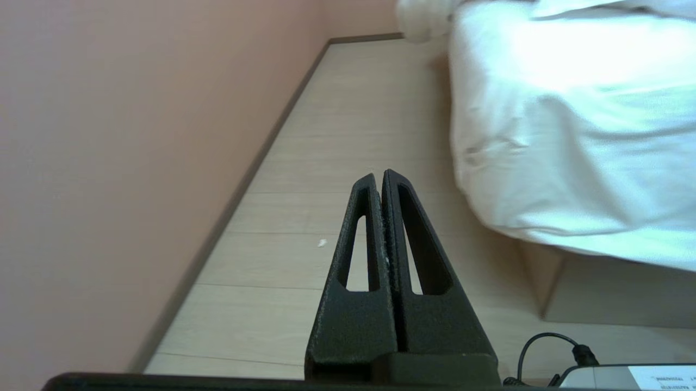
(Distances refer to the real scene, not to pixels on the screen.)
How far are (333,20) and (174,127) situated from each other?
1.93 meters

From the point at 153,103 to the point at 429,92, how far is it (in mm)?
1248

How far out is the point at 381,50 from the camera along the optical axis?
2.24m

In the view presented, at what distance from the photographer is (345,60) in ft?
7.22

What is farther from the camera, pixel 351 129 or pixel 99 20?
pixel 351 129

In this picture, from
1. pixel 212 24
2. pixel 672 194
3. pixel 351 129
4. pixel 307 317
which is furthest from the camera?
pixel 351 129

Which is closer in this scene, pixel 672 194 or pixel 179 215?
pixel 672 194

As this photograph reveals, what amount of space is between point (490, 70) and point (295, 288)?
66.7cm

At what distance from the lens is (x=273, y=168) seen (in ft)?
4.41

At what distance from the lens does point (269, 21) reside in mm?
1479

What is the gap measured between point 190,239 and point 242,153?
398 millimetres

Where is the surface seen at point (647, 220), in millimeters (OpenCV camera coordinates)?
(411, 27, 482)

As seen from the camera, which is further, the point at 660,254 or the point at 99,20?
the point at 99,20

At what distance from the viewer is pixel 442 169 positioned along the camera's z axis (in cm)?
121.5

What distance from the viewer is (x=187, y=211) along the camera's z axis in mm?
948

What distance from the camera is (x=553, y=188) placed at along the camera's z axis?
50.0 cm

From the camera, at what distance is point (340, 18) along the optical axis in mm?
2444

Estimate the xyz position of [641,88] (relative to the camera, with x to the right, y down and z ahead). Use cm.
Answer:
(35.0, -13.4, 42.0)

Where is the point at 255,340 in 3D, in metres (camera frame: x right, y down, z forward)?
(-0.215, 0.322, 0.805)

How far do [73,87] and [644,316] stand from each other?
1.17 meters

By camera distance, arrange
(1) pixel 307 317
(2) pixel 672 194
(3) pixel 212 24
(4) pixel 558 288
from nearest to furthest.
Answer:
(2) pixel 672 194 < (4) pixel 558 288 < (1) pixel 307 317 < (3) pixel 212 24

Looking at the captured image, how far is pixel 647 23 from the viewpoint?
466 mm

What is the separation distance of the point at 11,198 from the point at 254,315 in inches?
20.24
